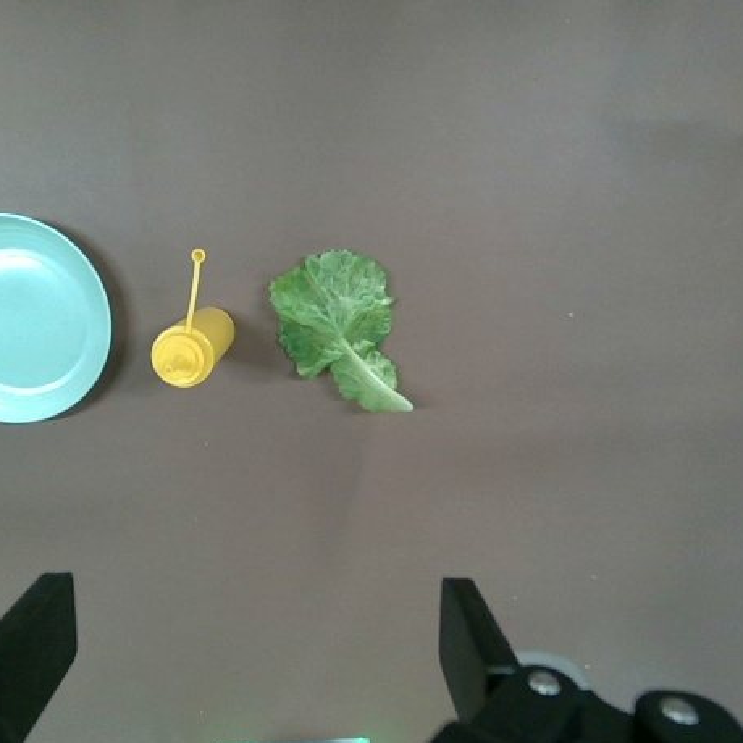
From fingertips to the yellow squeeze bottle, what's the distance? Tell me briefly. Answer: Looks like 0.316 m.
To get the tool pointing straight at the green lettuce leaf, which way do I go and by how much? Answer in a sentence. Answer: Slide 0.039 m to the right and 0.069 m up.
Approach-axis distance from fingertips to the green lettuce leaf, please. Answer in a sentence. Answer: I'd say 0.436 m.
